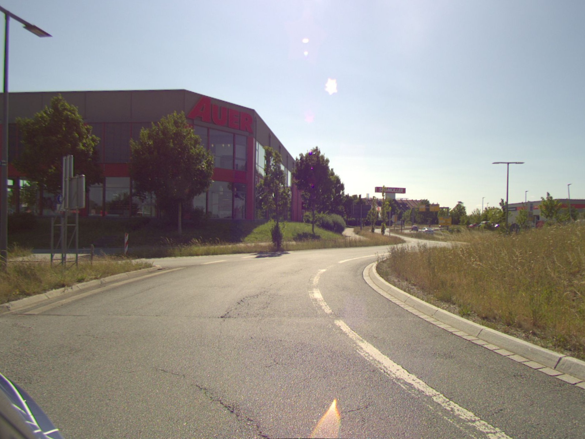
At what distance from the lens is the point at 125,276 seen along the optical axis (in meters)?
10.8

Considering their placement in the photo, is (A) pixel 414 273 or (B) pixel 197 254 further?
(B) pixel 197 254

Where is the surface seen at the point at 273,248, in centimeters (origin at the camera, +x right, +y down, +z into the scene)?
(-110, 162, 2107)

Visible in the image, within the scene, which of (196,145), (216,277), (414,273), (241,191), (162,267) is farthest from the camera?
(241,191)

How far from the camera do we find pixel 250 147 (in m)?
36.0

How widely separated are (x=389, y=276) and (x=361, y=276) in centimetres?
86

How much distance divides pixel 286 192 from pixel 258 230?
9112 mm

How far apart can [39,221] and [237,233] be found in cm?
1519

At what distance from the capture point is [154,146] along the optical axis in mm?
23769

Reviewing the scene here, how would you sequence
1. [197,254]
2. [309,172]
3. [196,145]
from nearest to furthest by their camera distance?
[197,254], [196,145], [309,172]

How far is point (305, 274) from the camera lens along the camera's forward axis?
10.6 m

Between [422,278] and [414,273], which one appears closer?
[422,278]

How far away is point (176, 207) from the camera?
27.9 metres

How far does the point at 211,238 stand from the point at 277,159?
7.86 metres

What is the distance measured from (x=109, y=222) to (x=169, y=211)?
6324 mm

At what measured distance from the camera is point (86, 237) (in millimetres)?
25328

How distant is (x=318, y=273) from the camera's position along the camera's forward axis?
1060 centimetres

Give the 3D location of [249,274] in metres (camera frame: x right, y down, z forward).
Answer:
(-1.29, 1.60, 11.02)

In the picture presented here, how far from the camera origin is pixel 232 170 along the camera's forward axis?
1363 inches

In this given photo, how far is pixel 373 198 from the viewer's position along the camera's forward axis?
53.8 m

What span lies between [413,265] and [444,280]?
6.43 ft

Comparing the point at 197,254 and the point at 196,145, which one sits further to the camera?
the point at 196,145

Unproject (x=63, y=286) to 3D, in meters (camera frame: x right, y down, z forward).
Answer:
(-5.24, 1.49, 8.64)
